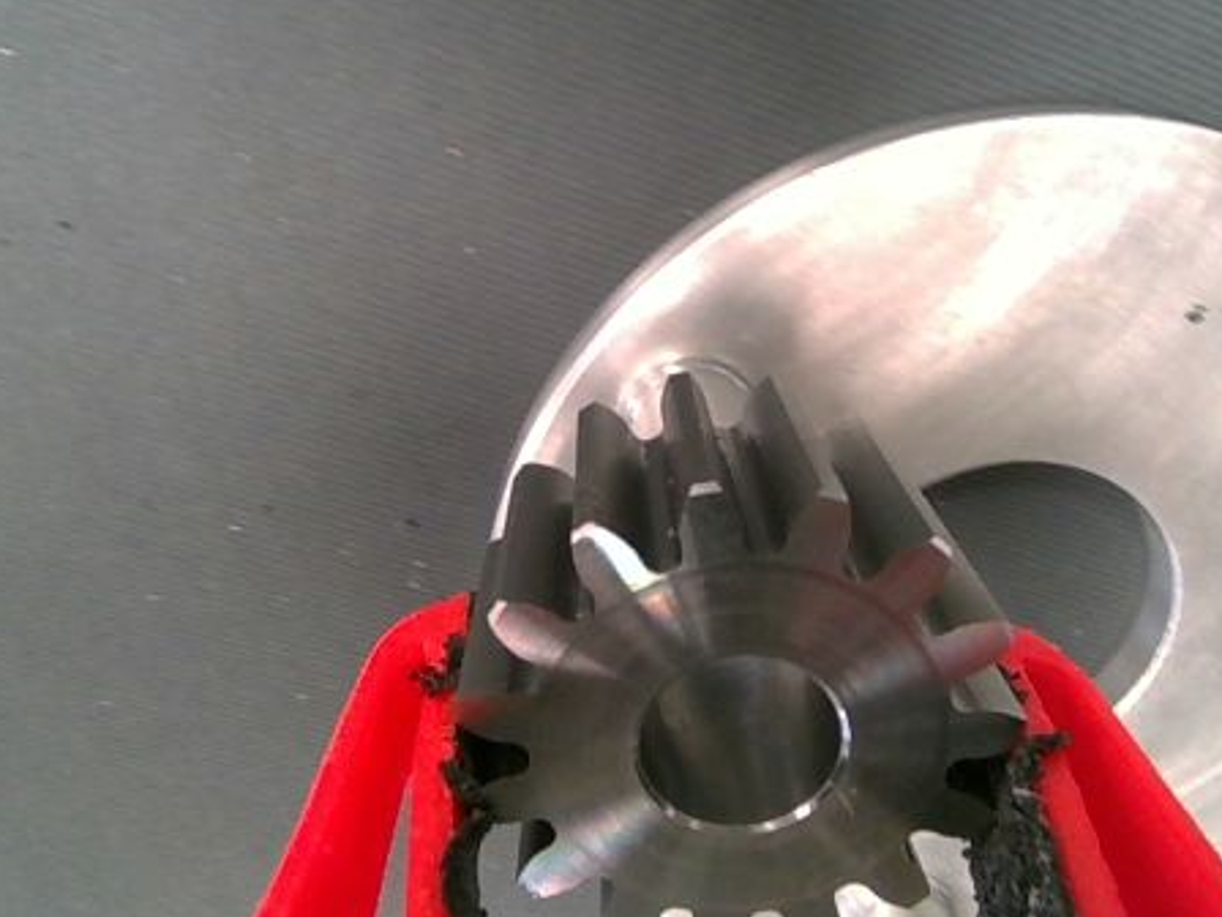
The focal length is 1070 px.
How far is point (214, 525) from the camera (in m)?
0.14
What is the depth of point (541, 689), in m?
0.08
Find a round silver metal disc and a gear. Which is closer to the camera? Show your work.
Round silver metal disc: at (1149, 304), depth ≈ 12.8 cm
Gear: at (724, 700), depth ≈ 7.7 cm
Compare the depths: 7.7 < 12.8
Answer: gear
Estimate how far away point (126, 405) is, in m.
0.13
